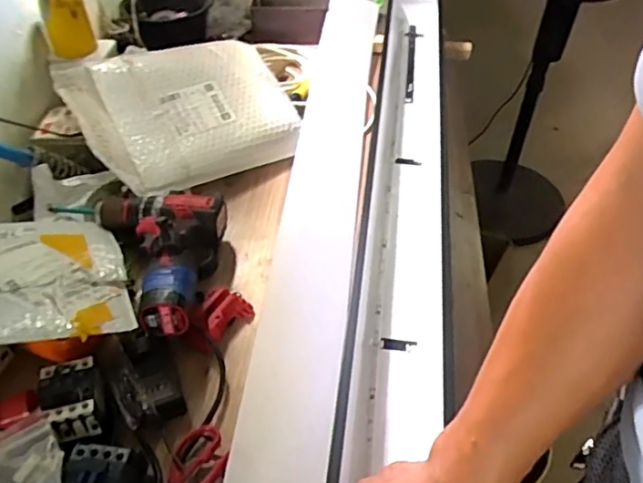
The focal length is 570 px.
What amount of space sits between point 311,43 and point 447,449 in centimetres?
87.4

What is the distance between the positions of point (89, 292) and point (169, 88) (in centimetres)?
34.8

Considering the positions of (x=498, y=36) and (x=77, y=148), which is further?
(x=498, y=36)

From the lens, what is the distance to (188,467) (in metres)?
0.494

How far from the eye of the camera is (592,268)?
0.961 feet

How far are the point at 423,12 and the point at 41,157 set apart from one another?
0.752 meters

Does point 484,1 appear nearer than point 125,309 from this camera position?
No

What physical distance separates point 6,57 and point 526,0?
136.5 centimetres

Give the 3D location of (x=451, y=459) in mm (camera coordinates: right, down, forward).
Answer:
(80, 134, 350)

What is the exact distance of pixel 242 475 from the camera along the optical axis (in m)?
0.503

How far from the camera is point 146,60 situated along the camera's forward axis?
80.2cm

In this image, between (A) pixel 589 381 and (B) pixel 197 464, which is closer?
(A) pixel 589 381

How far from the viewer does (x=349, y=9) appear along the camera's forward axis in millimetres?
1090

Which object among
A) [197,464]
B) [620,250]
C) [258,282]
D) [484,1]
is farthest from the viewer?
[484,1]

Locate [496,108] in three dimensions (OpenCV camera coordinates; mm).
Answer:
(510, -386, 1657)

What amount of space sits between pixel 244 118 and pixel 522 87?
112.0 cm

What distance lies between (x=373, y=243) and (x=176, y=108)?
336 millimetres

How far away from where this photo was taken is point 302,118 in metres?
0.840

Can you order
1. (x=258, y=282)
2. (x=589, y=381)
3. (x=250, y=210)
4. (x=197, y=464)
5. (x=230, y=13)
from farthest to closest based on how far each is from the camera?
(x=230, y=13) → (x=250, y=210) → (x=258, y=282) → (x=197, y=464) → (x=589, y=381)

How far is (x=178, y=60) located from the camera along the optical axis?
816 millimetres

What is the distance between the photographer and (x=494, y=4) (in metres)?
1.503

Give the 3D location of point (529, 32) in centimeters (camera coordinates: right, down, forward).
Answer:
(59.7, -60.0, 163.3)

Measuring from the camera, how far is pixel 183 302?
1.870 feet
